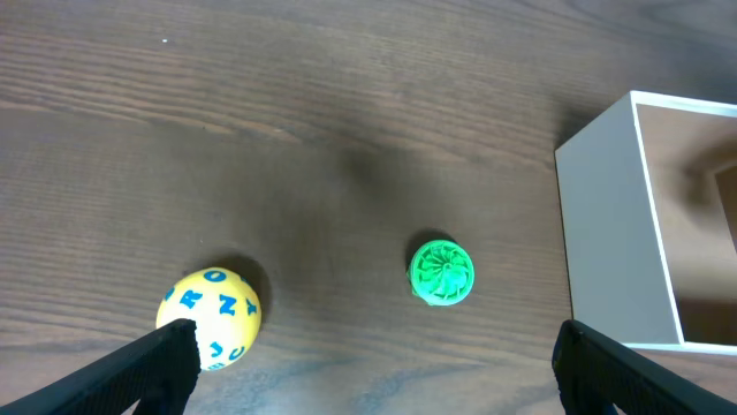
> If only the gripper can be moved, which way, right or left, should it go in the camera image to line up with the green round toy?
right
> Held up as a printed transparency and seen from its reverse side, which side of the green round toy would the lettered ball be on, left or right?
right
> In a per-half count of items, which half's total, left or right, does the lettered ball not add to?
right
